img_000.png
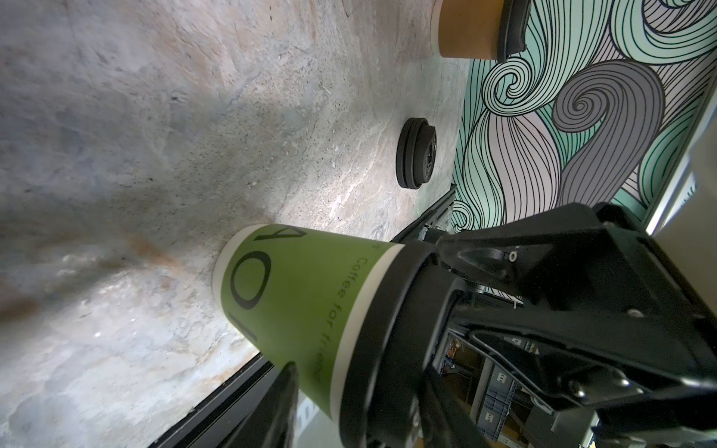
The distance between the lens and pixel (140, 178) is 107 millimeters.
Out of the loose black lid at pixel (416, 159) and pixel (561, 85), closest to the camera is the loose black lid at pixel (416, 159).
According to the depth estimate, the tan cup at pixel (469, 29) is 308 millimeters from the camera.
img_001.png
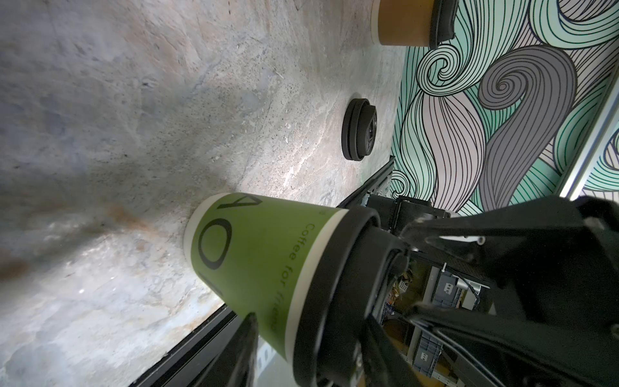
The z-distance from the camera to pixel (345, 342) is 80 millimeters.
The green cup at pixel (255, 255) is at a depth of 105 millimeters.
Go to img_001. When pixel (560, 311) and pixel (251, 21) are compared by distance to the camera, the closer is pixel (560, 311).
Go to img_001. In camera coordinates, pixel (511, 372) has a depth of 114 millimeters.
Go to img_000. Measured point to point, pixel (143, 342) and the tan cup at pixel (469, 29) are 417 millimeters apart.
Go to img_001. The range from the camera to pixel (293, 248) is 96 millimeters.
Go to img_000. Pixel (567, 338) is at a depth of 99 millimeters.
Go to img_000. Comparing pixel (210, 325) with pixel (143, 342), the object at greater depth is pixel (210, 325).
